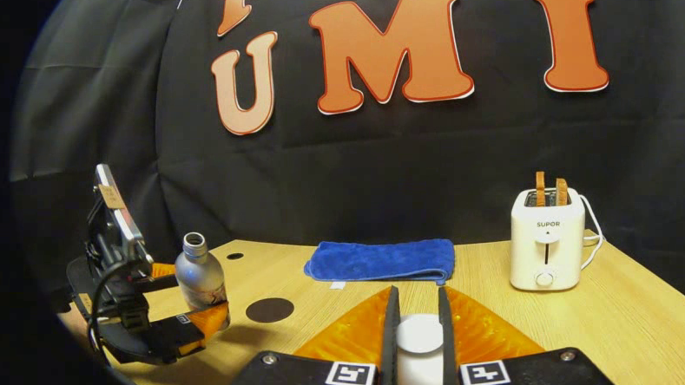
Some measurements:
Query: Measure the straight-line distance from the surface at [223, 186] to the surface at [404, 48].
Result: Somewhere around 0.747 meters.
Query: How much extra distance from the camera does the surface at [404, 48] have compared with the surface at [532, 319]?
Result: The surface at [404, 48] is 0.217 meters farther back.
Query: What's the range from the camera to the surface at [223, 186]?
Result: That's 0.903 meters.
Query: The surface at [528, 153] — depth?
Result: Depth: 0.472 meters.
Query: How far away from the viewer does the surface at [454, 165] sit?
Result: The surface at [454, 165] sits about 0.555 meters away.
